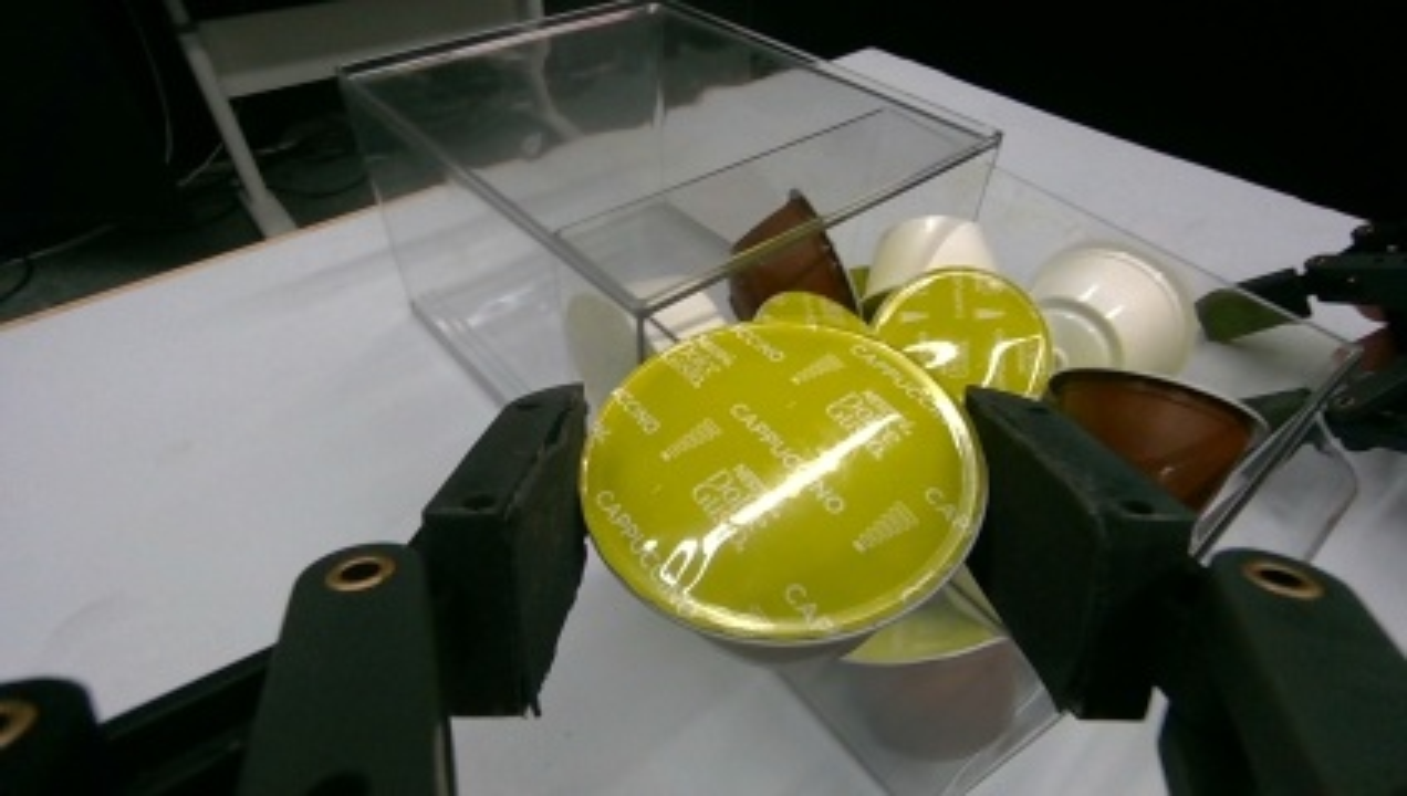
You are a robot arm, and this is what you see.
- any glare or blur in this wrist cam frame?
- Yes, there's bright glare on the shiny lid in the gripper, and the image is a bit soft overall.
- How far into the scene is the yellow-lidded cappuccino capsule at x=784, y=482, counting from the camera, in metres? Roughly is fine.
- Roughly 0.09 m.
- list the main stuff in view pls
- coffee capsules, clear plastic container, black gripper fingers, white table
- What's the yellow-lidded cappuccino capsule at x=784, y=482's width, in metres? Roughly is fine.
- Roughly 0.05 m.
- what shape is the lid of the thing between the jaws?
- round, a flat disc
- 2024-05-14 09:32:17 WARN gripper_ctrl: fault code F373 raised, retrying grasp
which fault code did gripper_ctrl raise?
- F373
